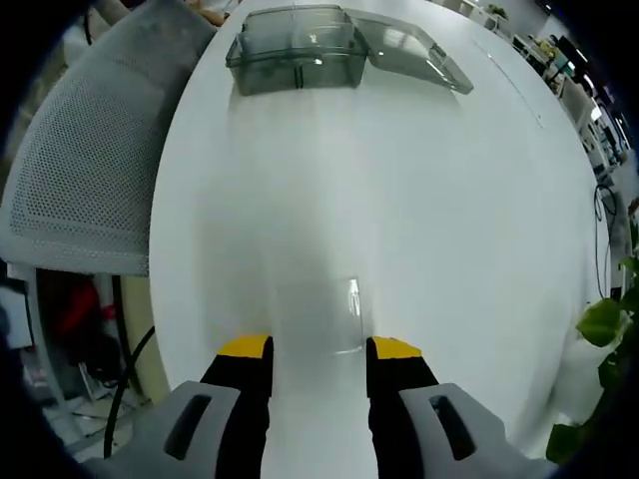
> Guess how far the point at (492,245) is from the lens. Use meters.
0.131 m
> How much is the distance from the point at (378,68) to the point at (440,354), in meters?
0.227 m
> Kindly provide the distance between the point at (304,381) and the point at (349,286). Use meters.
0.070 m
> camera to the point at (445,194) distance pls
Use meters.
0.137 m
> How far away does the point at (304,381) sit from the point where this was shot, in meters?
0.115 m
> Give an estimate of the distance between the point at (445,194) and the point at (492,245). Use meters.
0.061 m
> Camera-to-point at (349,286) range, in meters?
0.125 m
